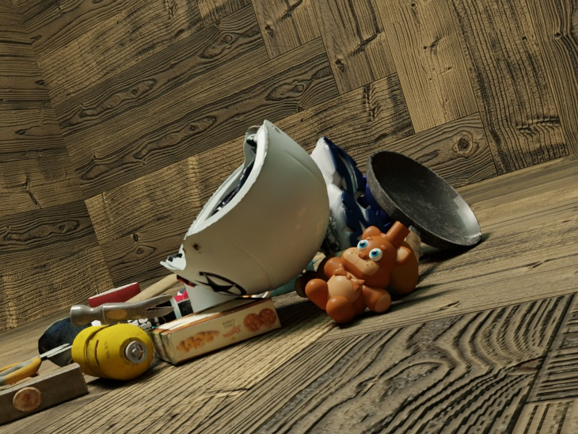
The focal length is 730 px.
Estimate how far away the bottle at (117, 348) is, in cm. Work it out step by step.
Endpoints: (71, 350), (154, 350)
Physical size: about 10.4 cm
Size in pixels = 154 - 71 = 83 px
Distance = focal length * physical size / size in pixels = 730 * 10.4 / 83 = 91.5 cm
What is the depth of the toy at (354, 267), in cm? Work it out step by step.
Endpoints: (312, 302), (409, 230)
Physical size: about 13.3 cm
Size in pixels = sqrt((409 - 312)^2 + (302 - 230)^2) = 121 px
Distance = focal length * physical size / size in pixels = 730 * 13.3 / 121 = 80.2 cm
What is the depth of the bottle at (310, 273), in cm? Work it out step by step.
Endpoints: (295, 282), (420, 243)
Physical size: about 16.2 cm
Size in pixels = sqrt((420 - 295)^2 + (282 - 243)^2) = 131 px
Distance = focal length * physical size / size in pixels = 730 * 16.2 / 131 = 90.3 cm
